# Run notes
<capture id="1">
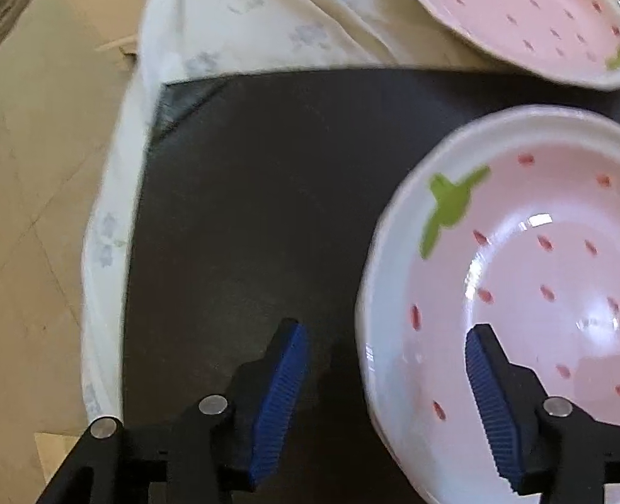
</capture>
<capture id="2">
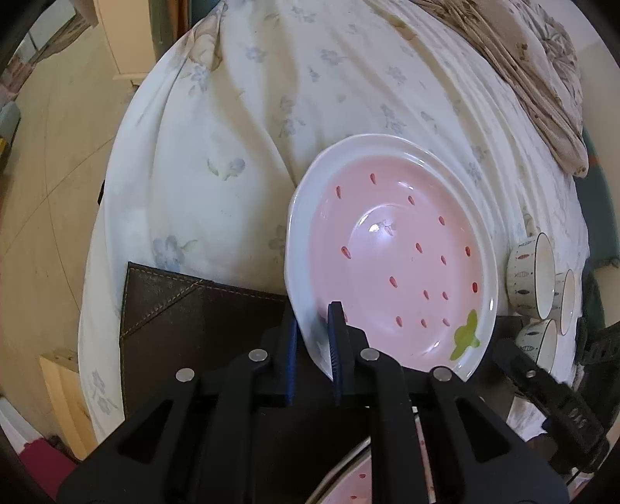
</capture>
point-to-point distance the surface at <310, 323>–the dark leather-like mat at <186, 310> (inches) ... 2.8
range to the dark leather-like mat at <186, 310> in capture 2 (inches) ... 4.7
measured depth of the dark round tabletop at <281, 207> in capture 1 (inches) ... 7.6
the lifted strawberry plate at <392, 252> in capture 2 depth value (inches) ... 6.2
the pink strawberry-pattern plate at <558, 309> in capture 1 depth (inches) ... 6.0
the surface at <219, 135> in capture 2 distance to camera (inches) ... 5.4
